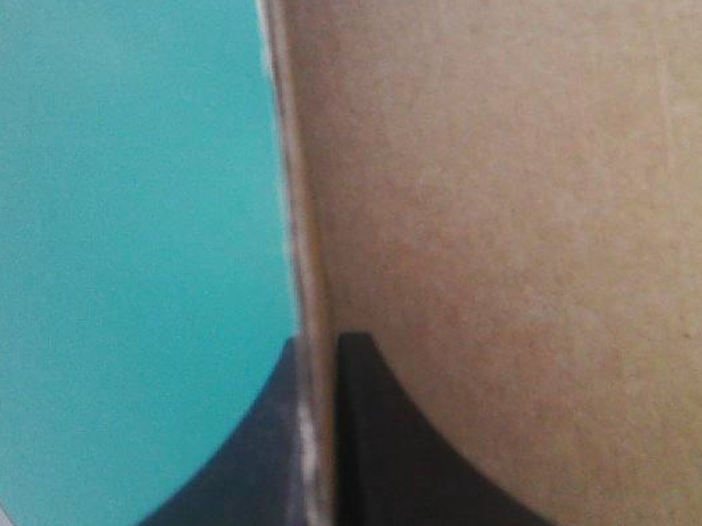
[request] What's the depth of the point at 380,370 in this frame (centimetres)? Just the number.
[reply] 10
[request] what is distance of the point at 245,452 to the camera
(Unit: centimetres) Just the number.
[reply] 8
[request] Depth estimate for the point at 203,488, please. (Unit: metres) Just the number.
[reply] 0.07
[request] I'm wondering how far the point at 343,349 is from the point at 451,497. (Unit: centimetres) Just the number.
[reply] 4
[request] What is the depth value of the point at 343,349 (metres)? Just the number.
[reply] 0.11
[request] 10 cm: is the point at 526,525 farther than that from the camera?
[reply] No.
